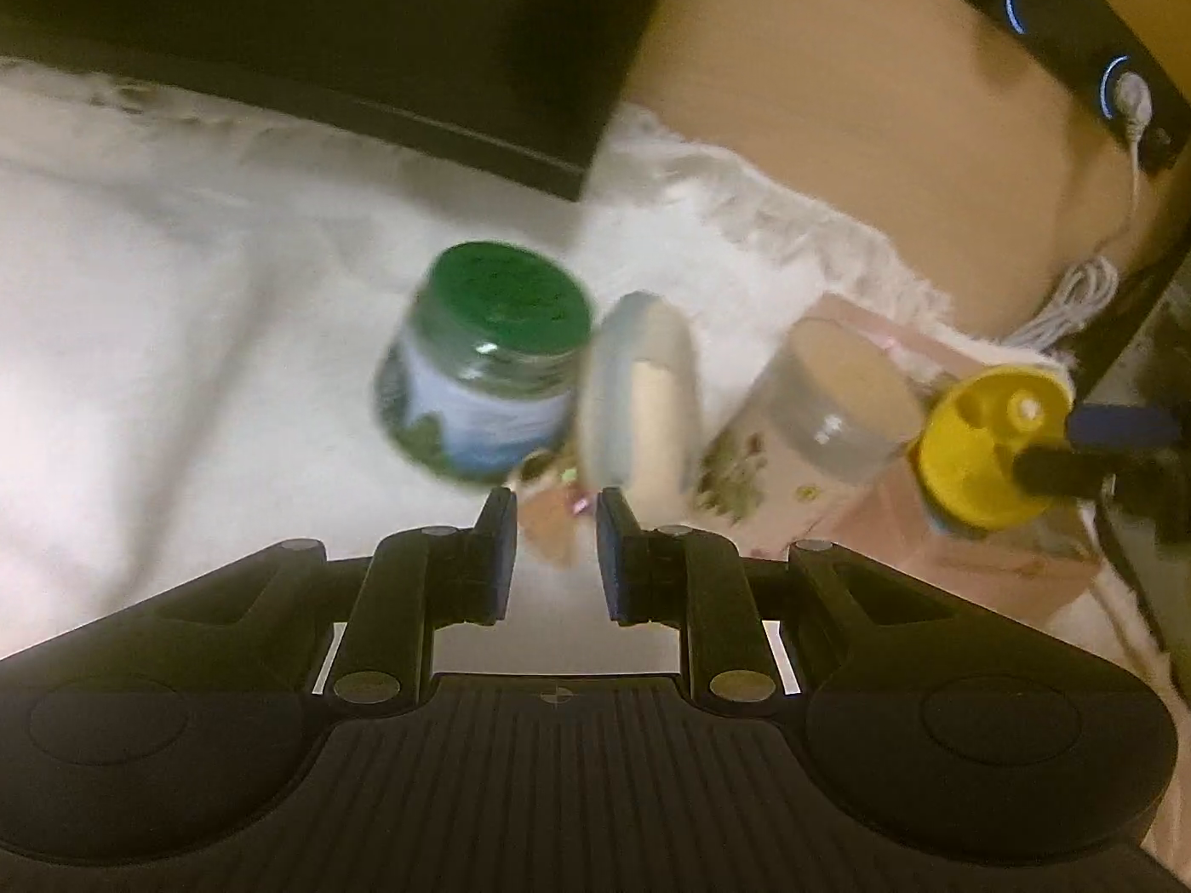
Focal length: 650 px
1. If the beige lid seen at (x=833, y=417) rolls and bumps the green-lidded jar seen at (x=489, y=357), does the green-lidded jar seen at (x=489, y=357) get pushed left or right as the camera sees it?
Left.
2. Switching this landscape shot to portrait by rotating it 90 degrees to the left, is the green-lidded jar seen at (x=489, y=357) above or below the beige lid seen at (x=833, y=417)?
Below.
